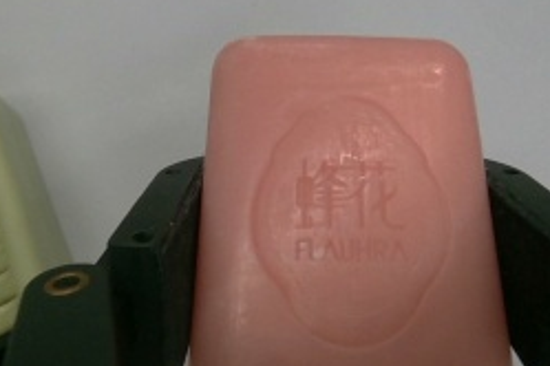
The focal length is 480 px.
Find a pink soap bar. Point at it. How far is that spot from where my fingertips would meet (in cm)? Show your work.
Where the fingertips would meet: pixel (328, 192), depth: about 11.2 cm
Pink soap bar: pixel (352, 338), depth: about 6.5 cm
Ahead = object depth - fingertip depth = 6.5 - 11.2 = -4.7 cm
Right of the fingertips: about -0.1 cm
Down from the fingertips: about 1.7 cm
Straight-line distance = sqrt(ahead^2 + right^2 + down^2) = sqrt((-4.7)^2 + (-0.1)^2 + 1.7^2) = 5.0 cm
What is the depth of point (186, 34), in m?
0.21
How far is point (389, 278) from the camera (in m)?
0.07
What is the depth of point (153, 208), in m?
0.07
